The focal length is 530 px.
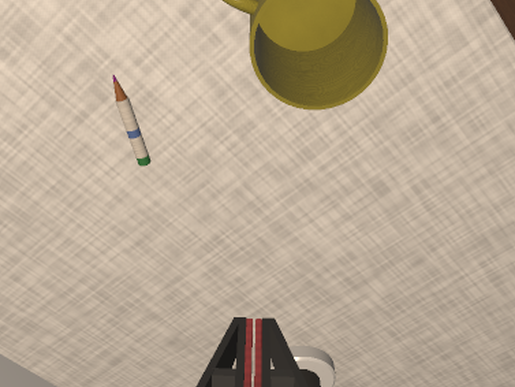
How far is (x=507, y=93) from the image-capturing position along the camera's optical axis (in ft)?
1.577

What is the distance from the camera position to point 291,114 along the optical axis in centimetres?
49.2

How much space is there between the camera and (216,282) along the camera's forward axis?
2.001ft

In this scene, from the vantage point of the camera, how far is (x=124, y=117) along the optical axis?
0.479 m

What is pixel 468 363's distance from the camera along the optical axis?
2.270ft

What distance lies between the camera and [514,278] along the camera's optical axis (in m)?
0.608

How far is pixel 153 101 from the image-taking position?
0.484 m

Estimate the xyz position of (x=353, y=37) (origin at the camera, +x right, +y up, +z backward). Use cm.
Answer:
(7.5, 12.3, -41.6)

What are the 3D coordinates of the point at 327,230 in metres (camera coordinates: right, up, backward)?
(0.075, -0.039, -0.568)

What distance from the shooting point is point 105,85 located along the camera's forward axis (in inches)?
18.71

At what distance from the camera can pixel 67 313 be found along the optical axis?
0.637 m
